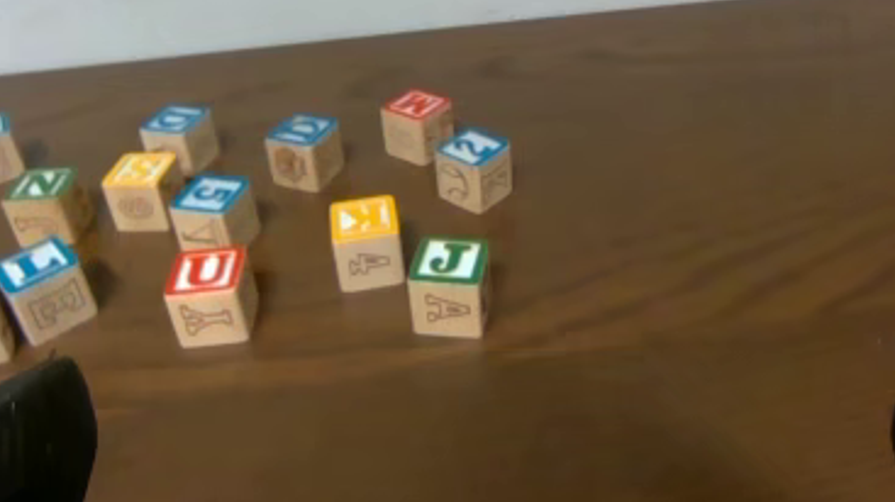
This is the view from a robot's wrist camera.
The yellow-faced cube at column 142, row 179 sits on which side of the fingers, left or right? left
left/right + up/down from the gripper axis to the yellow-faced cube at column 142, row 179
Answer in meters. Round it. 0.17 m left, then 0.11 m down
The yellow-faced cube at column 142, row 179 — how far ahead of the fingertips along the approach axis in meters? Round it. 0.28 m
